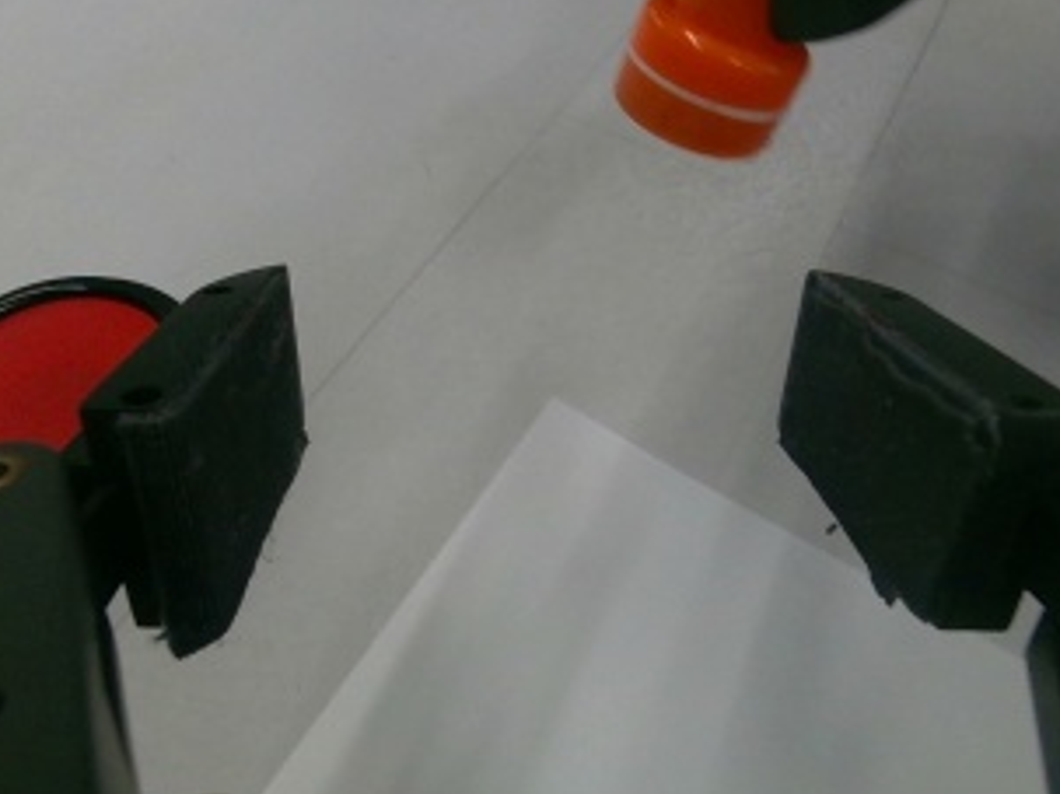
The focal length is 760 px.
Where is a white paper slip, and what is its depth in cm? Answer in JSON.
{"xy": [634, 659], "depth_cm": 14.9}
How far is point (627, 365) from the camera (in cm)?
18.8
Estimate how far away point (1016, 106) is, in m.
0.25
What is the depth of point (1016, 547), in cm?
6.8
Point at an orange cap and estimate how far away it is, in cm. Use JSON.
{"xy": [711, 71], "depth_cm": 10.4}
